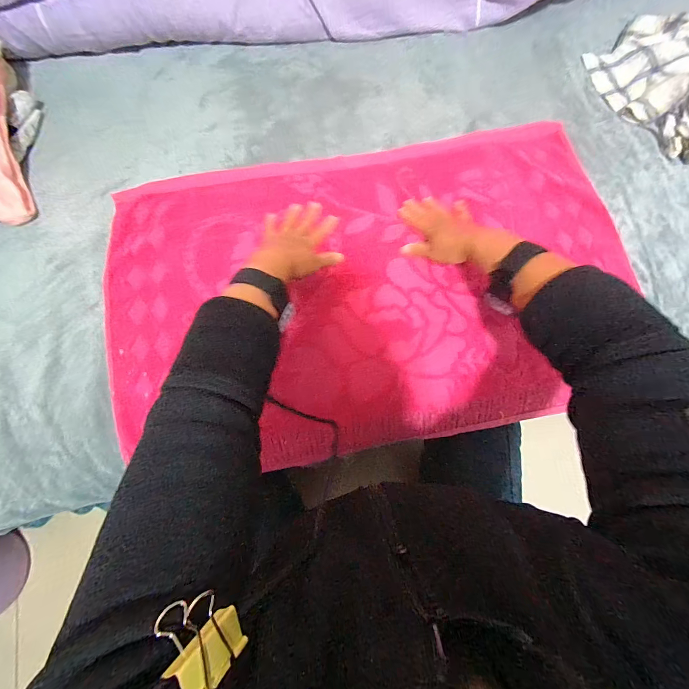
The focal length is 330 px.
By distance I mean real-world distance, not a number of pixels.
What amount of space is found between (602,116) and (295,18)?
55.3cm

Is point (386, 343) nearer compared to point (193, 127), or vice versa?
point (386, 343)

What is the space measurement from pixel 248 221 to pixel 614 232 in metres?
0.55

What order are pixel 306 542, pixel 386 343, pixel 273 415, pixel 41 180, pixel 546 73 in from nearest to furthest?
pixel 306 542, pixel 273 415, pixel 386 343, pixel 41 180, pixel 546 73

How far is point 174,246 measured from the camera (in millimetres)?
489

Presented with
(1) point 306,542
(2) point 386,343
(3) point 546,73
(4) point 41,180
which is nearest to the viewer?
(1) point 306,542

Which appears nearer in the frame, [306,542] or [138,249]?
[306,542]

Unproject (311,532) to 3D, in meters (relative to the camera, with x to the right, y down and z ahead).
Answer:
(-0.032, 0.183, 0.320)

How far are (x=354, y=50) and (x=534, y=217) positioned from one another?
453 millimetres

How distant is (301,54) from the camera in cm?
59.5

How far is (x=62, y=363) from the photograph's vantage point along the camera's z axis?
17.28 inches

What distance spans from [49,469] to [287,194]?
0.50 metres

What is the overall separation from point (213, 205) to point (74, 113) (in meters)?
0.32

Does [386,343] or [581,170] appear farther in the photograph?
[581,170]

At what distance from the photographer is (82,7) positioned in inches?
20.81

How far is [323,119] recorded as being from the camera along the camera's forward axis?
57.6 centimetres

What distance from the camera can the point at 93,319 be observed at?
457 millimetres

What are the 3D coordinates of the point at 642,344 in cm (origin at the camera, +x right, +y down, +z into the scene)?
(24.4, 0.0, 26.9)

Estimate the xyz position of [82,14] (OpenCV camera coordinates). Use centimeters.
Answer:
(-42.6, -53.6, 53.5)

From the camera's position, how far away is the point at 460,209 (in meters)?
0.50

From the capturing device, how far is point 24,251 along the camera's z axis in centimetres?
49.2

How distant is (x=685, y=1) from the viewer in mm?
638

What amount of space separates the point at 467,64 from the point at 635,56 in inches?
11.22
